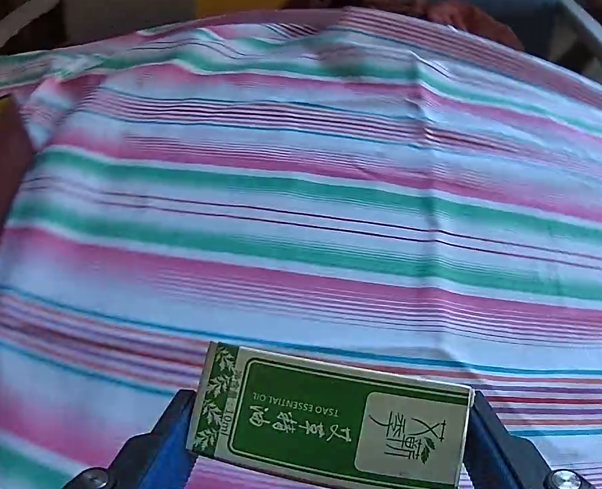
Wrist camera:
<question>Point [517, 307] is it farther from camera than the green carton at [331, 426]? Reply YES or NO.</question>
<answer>YES</answer>
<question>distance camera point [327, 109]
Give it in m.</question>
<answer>Roughly 0.284m</answer>
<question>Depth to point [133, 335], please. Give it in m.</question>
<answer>Roughly 0.178m</answer>
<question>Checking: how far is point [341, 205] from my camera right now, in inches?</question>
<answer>Roughly 9.0in</answer>
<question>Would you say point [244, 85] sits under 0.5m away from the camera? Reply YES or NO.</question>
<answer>YES</answer>
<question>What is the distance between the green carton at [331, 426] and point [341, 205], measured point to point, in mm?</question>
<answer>Roughly 154mm</answer>
